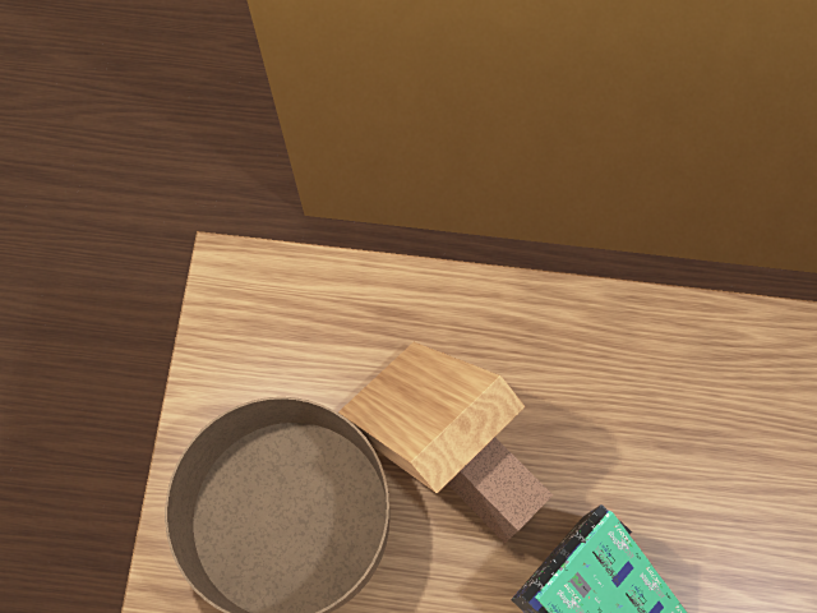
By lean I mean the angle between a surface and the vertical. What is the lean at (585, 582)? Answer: About 46 deg.
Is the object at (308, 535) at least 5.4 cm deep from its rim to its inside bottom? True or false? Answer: True.
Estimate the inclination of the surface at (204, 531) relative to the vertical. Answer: About 90 deg.
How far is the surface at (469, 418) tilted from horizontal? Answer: About 31 deg.
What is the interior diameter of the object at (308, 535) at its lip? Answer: About 18.6 cm.
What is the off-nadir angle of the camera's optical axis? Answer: About 17 deg.
